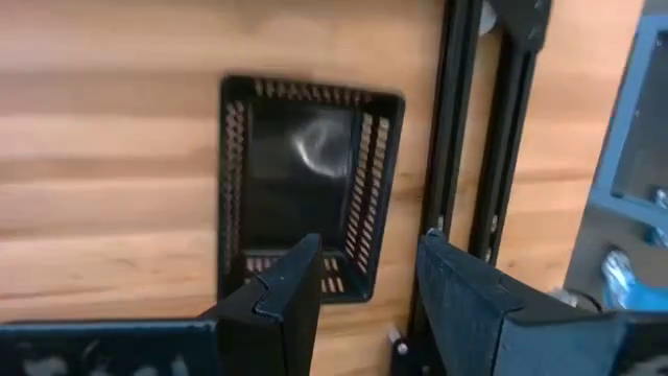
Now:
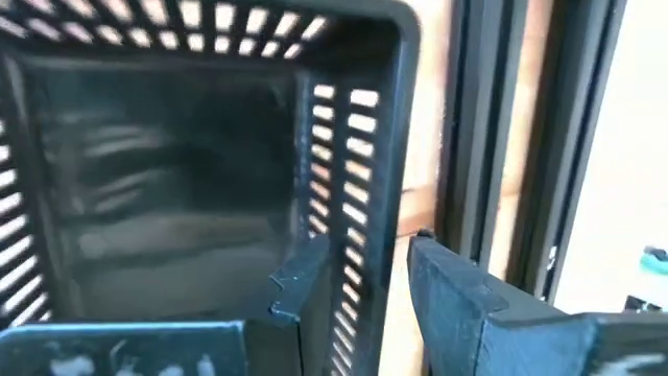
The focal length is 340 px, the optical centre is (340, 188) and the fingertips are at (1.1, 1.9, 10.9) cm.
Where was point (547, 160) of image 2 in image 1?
[490, 163]
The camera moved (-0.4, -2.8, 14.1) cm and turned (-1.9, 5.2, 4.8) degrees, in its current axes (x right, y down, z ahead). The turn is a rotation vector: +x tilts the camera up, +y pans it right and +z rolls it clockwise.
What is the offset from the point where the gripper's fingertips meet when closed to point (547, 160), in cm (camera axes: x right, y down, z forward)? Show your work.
In image 1: (490, 163)
Lens distortion: small
With the camera's turn undone = (490, 163) rotated by (1.9, -5.2, -4.8) degrees = (452, 142)
Shift in x = 452 - 547 = -95 px
Pixels from centre = 452 - 340 = 112 px
Depth = (focal length · move right - pixels from centre · move ahead) / shift = (340 · (-0.4) - 112 · 14.1) / (-95) = (-136 - 1579.2) / (-95) = -1715.2 / (-95) = 18.1 cm
Right of the camera = (x - centre x) · depth / focal length = (547 - 340) · 18.1 / 340 = 11.0 cm
Down from the camera = (y - centre y) · depth / focal length = (160 - 188) · 18.1 / 340 = -1.5 cm
Offset = (right, down, depth) - fingertips = (11.0, -1.5, 18.1) - (1.1, 1.9, 10.9) = (9.9, -3.4, 7.2) cm
Is that point where the fingertips would close? no
